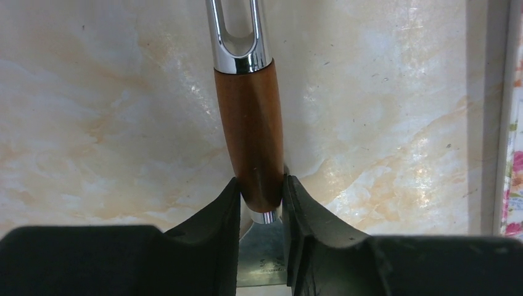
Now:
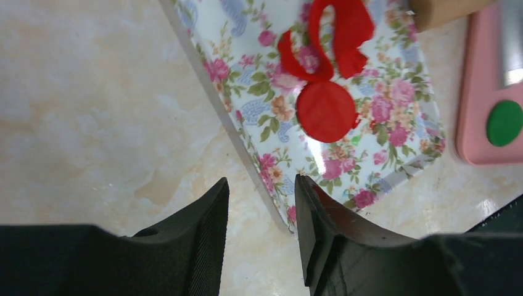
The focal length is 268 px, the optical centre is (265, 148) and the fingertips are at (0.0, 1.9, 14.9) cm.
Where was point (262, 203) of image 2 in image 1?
[465, 212]
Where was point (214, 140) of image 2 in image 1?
[437, 122]
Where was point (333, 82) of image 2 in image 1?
out of view
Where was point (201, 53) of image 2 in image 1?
out of view
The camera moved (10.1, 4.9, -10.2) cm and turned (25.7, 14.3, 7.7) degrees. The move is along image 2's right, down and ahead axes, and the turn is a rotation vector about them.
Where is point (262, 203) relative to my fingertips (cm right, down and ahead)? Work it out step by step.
In image 1: (465, 212)
Lens distortion: small
Without the rotation = (465, 212) rotated by (-25.7, -14.3, -7.7) degrees = (417, 314)
Shift in x = 417 - 262 = 155 px
Pixels from centre = 417 - 265 = 152 px
Depth = (focal length · move right - pixels from centre · move ahead) / shift = (268 · 10.1 - 152 · (-10.2)) / 155 = (2706.8 - (-1550.4)) / 155 = 4257.2 / 155 = 27.5 cm
Right of the camera = (x - centre x) · depth / focal length = (262 - 265) · 27.5 / 268 = -0.3 cm
Down from the camera = (y - centre y) · depth / focal length = (203 - 148) · 27.5 / 268 = 5.6 cm
Offset = (right, down, depth) - fingertips = (-0.3, 5.6, 27.5) - (0.0, 1.9, 14.9) = (-0.3, 3.7, 12.6) cm
Between the fingers? no
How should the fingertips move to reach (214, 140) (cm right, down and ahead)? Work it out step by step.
In image 1: (437, 122)
Lens distortion: small
Without the rotation = (437, 122) rotated by (-25.7, -14.3, -7.7) degrees = (362, 225)
Shift in x = 362 - 214 = 148 px
Pixels from centre = 362 - 265 = 97 px
Depth = (focal length · move right - pixels from centre · move ahead) / shift = (268 · 10.1 - 97 · (-10.2)) / 148 = (2706.8 - (-989.4)) / 148 = 3696.2 / 148 = 25.0 cm
Right of the camera = (x - centre x) · depth / focal length = (214 - 265) · 25.0 / 268 = -4.8 cm
Down from the camera = (y - centre y) · depth / focal length = (140 - 148) · 25.0 / 268 = -0.7 cm
Offset = (right, down, depth) - fingertips = (-4.8, -0.7, 25.0) - (0.0, 1.9, 14.9) = (-4.8, -2.6, 10.1) cm
Between the fingers? no
